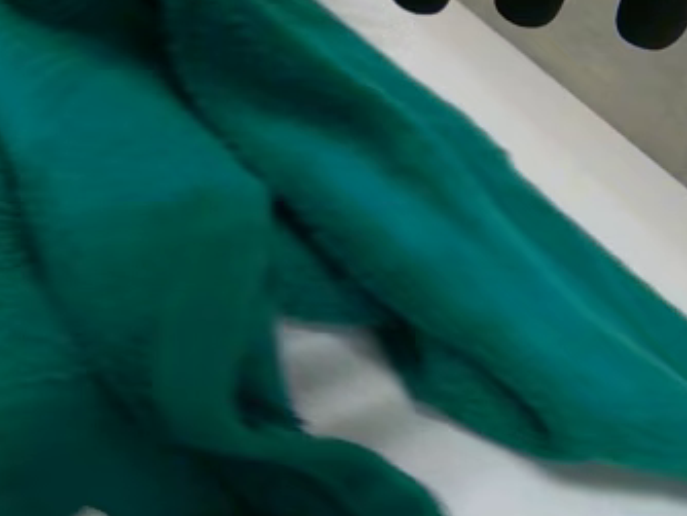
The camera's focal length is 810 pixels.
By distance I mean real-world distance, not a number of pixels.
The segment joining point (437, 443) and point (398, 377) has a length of 3 cm.
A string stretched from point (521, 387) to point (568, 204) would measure 25 cm.
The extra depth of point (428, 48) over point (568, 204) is 12 cm.
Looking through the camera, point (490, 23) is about 80 cm away.
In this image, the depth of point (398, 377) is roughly 28 cm.
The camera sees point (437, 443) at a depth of 26 cm.
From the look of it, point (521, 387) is 27 cm from the camera.
